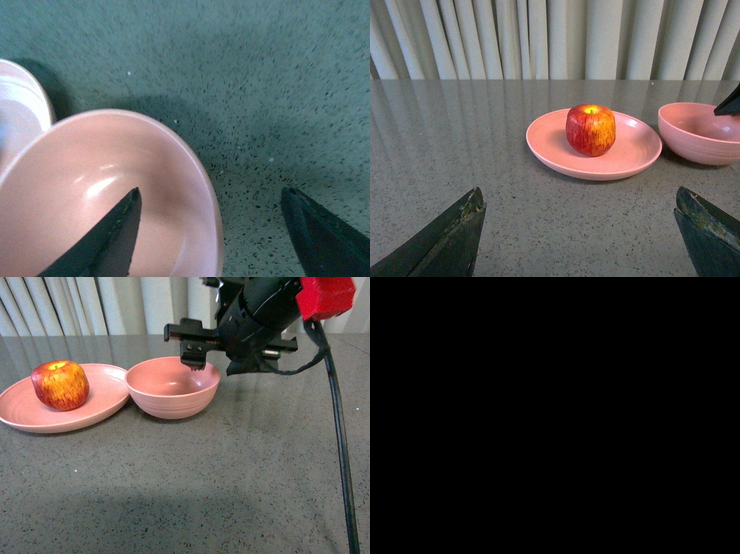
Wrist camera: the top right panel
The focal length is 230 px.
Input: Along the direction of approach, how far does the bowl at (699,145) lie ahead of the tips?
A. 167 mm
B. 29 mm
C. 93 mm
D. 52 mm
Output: A. 167 mm
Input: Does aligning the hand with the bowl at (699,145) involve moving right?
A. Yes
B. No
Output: A. Yes
